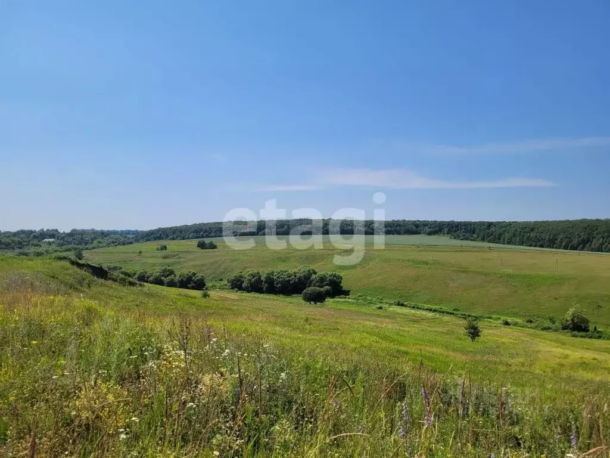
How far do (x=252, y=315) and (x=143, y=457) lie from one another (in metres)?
25.3

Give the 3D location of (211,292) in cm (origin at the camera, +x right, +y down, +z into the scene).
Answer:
(-1942, 1313, 7750)

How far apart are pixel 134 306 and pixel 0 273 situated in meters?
7.18

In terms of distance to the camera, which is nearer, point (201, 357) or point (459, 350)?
point (201, 357)

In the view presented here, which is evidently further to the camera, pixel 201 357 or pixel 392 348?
pixel 392 348

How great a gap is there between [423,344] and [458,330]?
3163cm

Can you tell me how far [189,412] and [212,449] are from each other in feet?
1.73

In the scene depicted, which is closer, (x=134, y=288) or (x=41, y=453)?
(x=41, y=453)

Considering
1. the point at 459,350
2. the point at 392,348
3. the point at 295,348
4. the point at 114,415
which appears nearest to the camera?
the point at 114,415

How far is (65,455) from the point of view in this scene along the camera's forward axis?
2.54 m

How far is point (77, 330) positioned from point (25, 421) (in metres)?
3.54

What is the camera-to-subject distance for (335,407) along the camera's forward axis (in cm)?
355

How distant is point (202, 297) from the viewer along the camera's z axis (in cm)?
5169

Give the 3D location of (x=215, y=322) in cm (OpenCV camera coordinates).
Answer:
(-347, 363, 1448)

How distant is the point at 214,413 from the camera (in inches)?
123

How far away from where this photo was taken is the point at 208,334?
23.1 feet

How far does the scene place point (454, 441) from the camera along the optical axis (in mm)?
3395

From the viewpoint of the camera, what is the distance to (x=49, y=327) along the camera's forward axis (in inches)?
254

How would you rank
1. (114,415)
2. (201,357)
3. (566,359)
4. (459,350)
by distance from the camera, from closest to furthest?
(114,415)
(201,357)
(459,350)
(566,359)

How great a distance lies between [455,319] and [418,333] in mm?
38799

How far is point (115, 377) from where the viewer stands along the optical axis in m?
4.43

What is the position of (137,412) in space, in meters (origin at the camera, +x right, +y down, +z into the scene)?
(-1.47, 1.60, 3.27)

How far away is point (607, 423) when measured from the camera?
4.69 meters
